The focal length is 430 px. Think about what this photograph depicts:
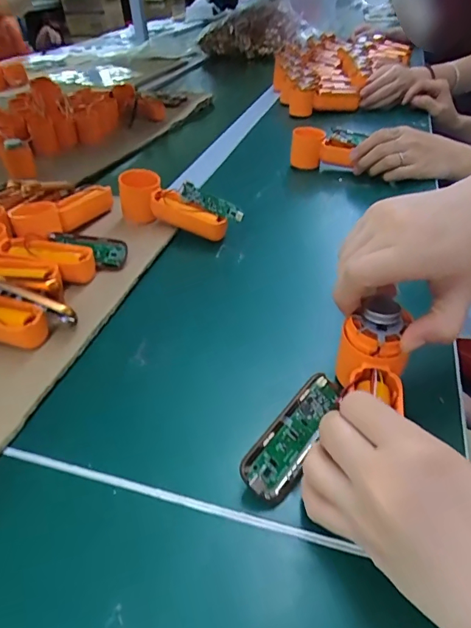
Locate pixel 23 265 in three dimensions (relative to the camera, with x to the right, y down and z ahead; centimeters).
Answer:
(-18.6, -4.3, 38.1)

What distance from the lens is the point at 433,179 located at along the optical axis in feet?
1.822

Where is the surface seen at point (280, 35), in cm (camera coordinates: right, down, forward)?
(13.1, -81.5, 127.1)

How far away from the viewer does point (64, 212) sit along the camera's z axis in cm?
45.2

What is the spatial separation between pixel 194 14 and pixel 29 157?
1878 mm

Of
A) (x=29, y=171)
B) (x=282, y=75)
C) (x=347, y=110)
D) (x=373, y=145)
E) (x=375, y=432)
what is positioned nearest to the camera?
(x=375, y=432)

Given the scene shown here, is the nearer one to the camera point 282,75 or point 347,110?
point 347,110

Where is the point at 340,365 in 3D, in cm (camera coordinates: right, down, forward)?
(7.2, 3.5, 29.8)

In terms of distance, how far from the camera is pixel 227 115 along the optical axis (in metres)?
1.031

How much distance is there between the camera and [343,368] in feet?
0.973

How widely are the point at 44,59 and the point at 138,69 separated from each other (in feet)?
1.006

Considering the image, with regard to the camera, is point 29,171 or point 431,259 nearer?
point 431,259

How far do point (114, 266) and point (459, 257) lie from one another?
0.294 m

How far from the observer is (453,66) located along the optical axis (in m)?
0.855

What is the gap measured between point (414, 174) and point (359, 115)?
0.897 feet

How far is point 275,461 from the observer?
0.810 feet

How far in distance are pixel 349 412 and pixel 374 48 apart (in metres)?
1.158

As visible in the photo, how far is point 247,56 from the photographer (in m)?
1.369

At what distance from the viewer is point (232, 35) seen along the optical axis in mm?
1335

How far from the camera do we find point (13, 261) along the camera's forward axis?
0.382m

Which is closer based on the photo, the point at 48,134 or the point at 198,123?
the point at 48,134

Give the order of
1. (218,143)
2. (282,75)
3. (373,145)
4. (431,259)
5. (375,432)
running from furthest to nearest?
(282,75)
(218,143)
(373,145)
(431,259)
(375,432)

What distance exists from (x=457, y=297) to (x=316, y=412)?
0.349ft
